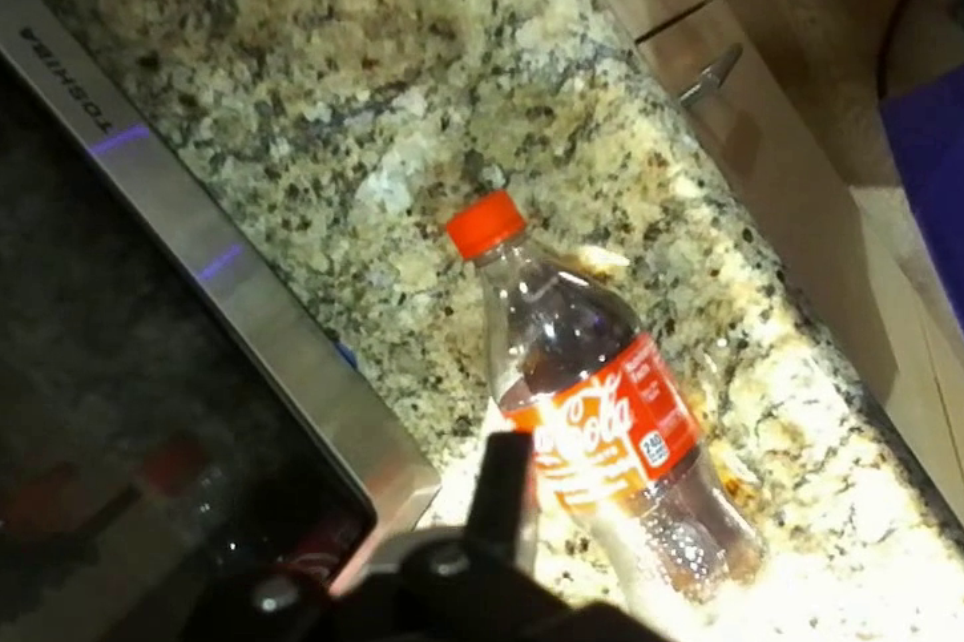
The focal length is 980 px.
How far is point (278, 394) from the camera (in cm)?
40.2
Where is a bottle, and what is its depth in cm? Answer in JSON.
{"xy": [579, 376], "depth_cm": 38.6}
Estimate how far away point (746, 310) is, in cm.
43.3
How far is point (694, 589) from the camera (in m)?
0.433
